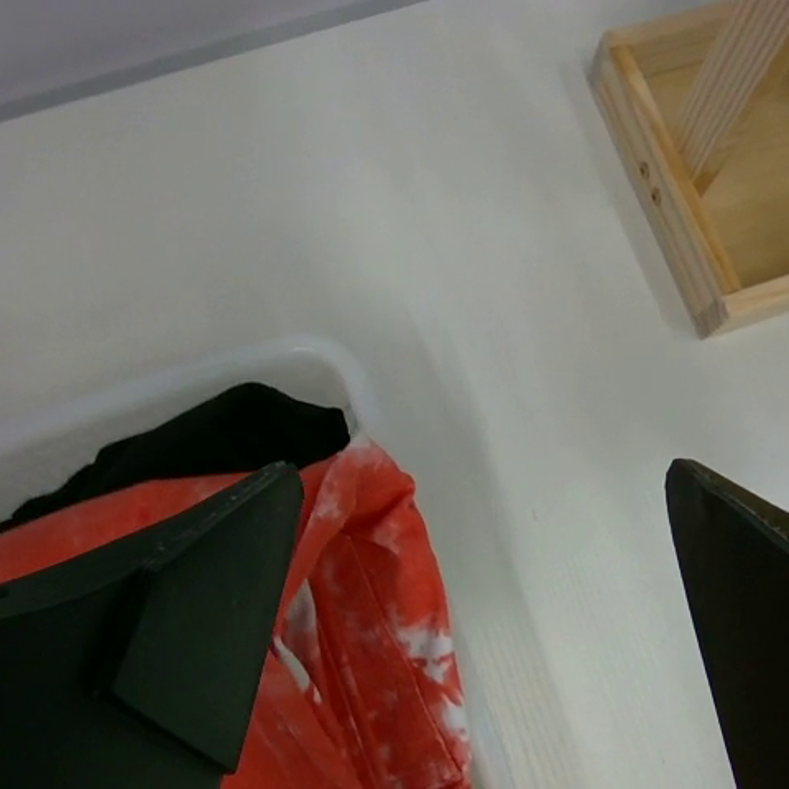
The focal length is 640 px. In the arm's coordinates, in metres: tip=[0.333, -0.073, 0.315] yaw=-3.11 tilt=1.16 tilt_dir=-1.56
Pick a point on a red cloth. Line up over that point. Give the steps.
Red cloth: at (360, 705)
Where the gripper would land: (469, 550)
Gap right in the image: about -0.054 m
Gap up in the image: about -0.079 m
Image right, in the arm's axes = (cos(yaw), sin(yaw)) = (cos(-3.11), sin(-3.11)) = (-1.000, -0.032)
Image up, in the arm's axes = (-sin(yaw), cos(yaw)) = (0.032, -1.000)
Move = gap right * image right + gap up * image up = -0.054 * (-1.000, -0.032) + (-0.079) * (0.032, -1.000) = (0.051, 0.081) m
New position = tip + move = (0.333, -0.073) + (0.051, 0.081) = (0.384, 0.008) m
Distance to move = sqrt(0.051^2 + 0.081^2) = 0.096 m
Lined up to begin with (within 0.02 m)? 0.096 >= 0.02, so no
